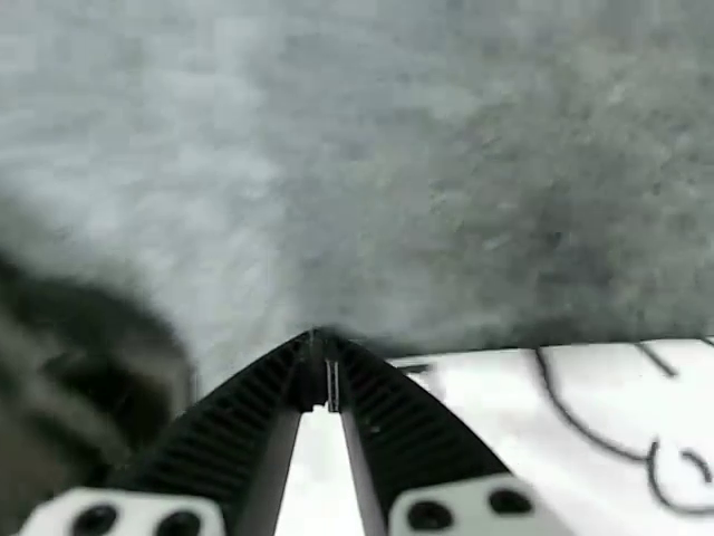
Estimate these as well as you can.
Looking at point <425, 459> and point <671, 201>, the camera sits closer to point <425, 459>.
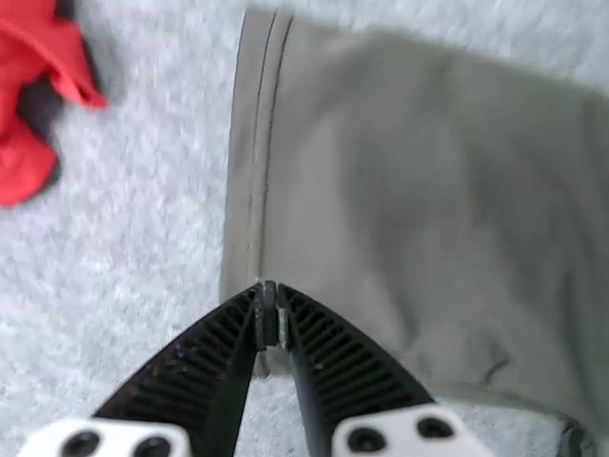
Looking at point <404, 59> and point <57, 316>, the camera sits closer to point <404, 59>.
